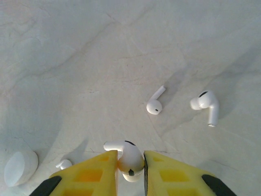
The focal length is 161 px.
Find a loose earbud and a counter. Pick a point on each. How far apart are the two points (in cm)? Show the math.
Loose earbud: at (155, 105), depth ≈ 16.9 cm
Counter: at (81, 61), depth ≈ 24.6 cm
Gap in the image plane ≈ 11.8 cm
Depth gap = 24.6 − 16.9 = 7.7 cm
Distance = √(gap in the image plane² + depth gap²) = √(11.8² + 7.7²) = 14.1 cm
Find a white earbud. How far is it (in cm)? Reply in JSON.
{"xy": [130, 156], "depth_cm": 8.5}
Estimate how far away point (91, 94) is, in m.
0.226
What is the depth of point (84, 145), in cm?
21.8
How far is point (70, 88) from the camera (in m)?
0.249
